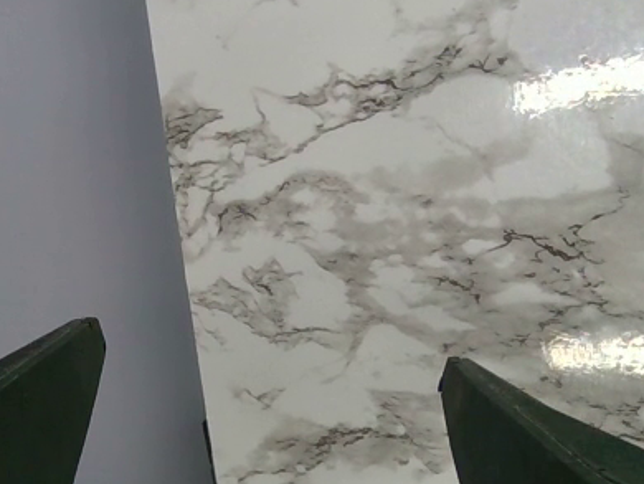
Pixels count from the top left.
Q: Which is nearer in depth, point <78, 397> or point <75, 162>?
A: Point <78, 397>
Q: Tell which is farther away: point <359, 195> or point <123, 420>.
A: Point <123, 420>
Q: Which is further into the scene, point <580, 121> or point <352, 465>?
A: Point <352, 465>
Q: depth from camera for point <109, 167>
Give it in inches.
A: 14.0 in
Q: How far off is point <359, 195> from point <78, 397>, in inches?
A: 7.0 in
